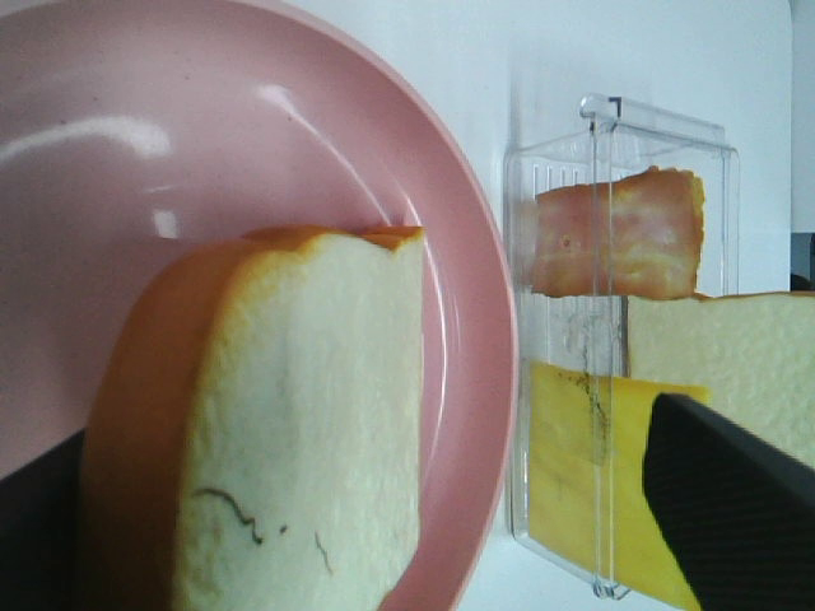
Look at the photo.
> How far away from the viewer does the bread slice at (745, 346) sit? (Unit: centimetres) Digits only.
30.2
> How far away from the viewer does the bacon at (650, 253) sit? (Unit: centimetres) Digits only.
21.7
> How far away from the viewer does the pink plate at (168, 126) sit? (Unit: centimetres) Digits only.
16.0
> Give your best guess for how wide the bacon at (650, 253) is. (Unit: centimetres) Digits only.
4.1
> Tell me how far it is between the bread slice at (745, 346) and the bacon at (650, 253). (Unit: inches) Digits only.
4.8
